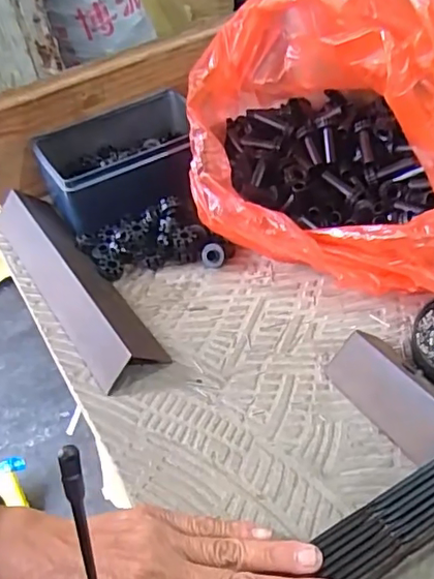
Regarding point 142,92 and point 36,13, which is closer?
point 142,92

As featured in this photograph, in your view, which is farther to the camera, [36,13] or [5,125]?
[36,13]

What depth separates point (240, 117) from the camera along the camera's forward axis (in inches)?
20.82

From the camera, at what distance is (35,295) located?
460 millimetres

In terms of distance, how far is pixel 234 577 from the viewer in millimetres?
263

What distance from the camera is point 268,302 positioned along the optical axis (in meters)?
0.428

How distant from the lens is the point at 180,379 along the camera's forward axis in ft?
1.259

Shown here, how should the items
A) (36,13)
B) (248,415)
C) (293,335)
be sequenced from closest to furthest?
(248,415) < (293,335) < (36,13)

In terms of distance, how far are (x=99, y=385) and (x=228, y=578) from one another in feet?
0.531

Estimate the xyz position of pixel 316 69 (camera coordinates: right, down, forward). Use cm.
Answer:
(7.3, -15.9, 43.2)

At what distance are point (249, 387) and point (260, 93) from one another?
0.258m

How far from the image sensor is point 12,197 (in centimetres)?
51.8

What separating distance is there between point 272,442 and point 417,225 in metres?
0.168

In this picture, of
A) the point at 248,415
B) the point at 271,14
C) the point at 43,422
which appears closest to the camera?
the point at 248,415

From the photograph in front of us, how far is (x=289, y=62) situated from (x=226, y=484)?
12.67 inches

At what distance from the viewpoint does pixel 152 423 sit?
0.361m

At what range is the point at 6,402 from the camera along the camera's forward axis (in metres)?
1.455

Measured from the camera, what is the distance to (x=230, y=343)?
40.2 centimetres

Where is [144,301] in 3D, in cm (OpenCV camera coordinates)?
(-5.6, 1.0, 44.3)

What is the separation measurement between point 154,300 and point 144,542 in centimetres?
20.3

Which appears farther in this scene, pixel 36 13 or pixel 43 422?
pixel 36 13

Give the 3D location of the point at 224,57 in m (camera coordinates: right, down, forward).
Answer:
(0.006, -0.181, 0.466)

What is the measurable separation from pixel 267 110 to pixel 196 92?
0.281 ft
